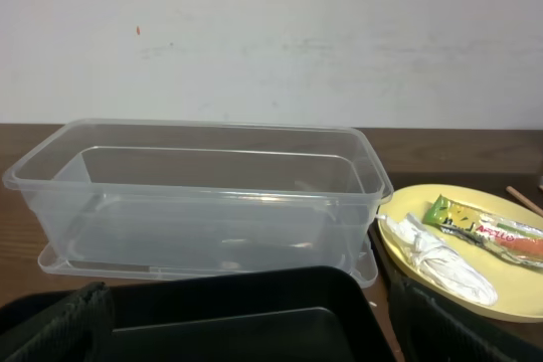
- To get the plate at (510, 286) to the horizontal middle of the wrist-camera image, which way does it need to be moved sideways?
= left
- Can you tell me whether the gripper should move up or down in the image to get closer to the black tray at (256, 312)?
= down
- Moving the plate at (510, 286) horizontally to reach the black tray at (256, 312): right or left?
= left
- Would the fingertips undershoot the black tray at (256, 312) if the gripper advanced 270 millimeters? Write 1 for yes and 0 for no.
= 0
